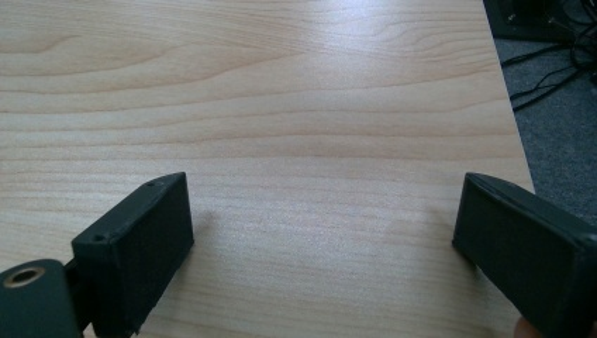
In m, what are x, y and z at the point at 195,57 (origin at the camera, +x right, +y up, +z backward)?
(-0.046, 0.050, -0.137)

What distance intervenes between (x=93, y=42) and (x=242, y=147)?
0.309 feet

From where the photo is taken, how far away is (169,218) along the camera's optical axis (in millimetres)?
75

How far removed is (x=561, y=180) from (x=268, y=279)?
106.0 cm

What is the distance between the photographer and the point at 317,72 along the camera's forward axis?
0.133 metres

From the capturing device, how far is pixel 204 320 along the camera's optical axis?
3.49 inches

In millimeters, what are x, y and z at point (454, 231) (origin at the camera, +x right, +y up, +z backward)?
(51, -20, -99)

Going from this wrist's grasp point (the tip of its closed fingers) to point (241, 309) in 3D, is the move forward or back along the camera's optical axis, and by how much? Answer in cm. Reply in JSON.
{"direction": "back", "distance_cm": 2.2}

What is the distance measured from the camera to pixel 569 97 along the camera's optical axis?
986mm

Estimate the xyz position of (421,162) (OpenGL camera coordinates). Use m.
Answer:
(0.045, 0.002, -0.112)

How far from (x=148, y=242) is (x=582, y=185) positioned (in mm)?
1128

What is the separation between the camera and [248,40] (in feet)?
0.467

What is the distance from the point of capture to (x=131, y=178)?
0.360 feet

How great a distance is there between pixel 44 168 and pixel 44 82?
0.147ft

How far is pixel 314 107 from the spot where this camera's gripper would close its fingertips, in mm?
33

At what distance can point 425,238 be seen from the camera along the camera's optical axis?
100 mm

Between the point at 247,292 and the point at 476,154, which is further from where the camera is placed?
the point at 476,154

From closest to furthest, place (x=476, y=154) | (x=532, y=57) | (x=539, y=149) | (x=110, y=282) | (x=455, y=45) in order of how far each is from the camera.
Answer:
(x=110, y=282) → (x=476, y=154) → (x=455, y=45) → (x=539, y=149) → (x=532, y=57)

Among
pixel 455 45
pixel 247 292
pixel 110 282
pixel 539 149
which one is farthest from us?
pixel 539 149

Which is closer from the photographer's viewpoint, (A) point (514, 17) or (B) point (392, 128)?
(B) point (392, 128)

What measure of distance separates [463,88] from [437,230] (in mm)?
65

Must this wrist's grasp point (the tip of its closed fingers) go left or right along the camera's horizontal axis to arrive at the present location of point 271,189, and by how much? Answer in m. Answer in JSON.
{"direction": "left", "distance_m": 0.018}

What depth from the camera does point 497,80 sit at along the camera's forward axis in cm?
13.0

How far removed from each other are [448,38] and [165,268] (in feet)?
0.491

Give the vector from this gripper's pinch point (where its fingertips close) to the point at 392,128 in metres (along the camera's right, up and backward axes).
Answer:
(0.028, 0.022, -0.007)

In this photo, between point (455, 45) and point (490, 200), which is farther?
point (455, 45)

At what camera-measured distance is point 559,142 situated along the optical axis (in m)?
0.907
